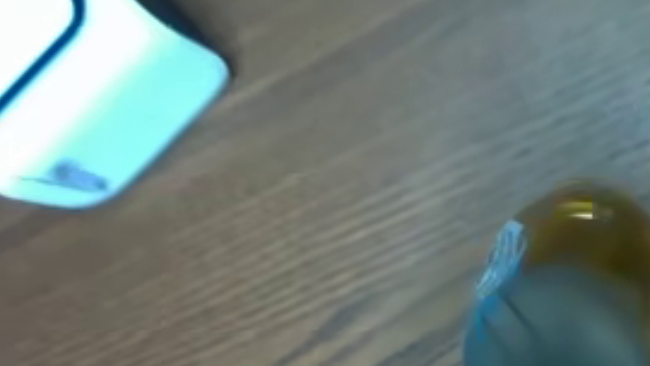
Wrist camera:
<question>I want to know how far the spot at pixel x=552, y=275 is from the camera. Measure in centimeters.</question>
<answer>12.6</answer>
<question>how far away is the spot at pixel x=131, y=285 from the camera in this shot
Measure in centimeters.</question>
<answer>34.6</answer>
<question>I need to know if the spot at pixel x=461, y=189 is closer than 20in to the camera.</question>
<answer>Yes.</answer>
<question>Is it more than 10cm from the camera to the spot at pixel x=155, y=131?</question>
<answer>Yes.</answer>
